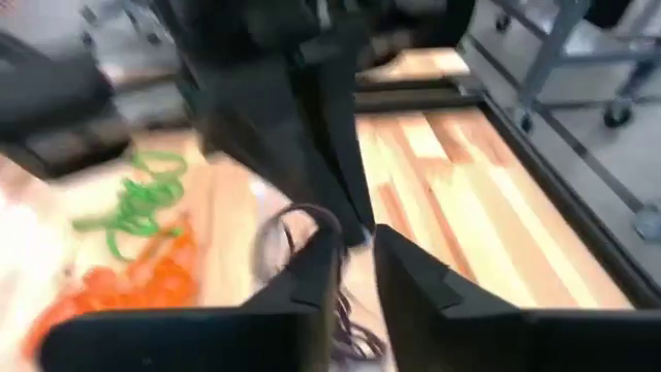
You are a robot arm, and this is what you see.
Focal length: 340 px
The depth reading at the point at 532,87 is one hundred forty-four centimetres.
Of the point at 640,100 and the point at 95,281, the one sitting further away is the point at 640,100.
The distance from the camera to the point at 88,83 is eleven centimetres.
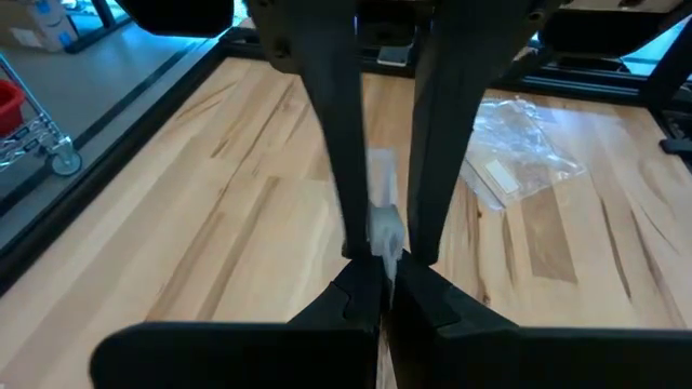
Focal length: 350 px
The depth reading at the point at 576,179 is forty-four centimetres.
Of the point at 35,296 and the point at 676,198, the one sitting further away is the point at 676,198.
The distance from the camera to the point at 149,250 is thirty-six centimetres.
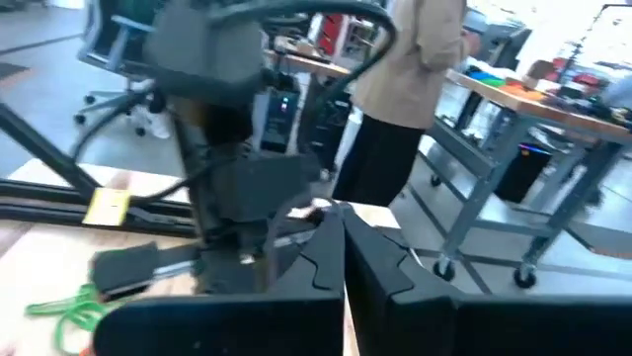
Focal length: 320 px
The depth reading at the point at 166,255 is twenty centimetres.
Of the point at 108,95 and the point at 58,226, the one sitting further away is the point at 108,95.
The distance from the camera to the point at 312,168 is twenty centimetres.
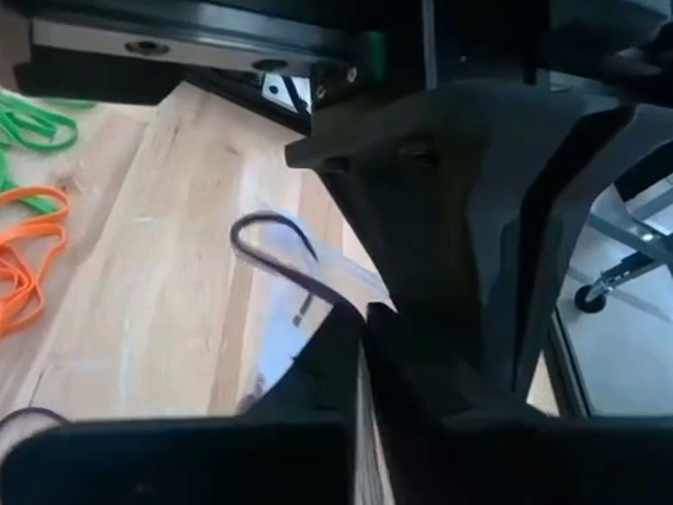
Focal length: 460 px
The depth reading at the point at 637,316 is two hundred fourteen centimetres.
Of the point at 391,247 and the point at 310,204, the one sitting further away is the point at 310,204.
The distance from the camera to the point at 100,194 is twenty-nine centimetres.
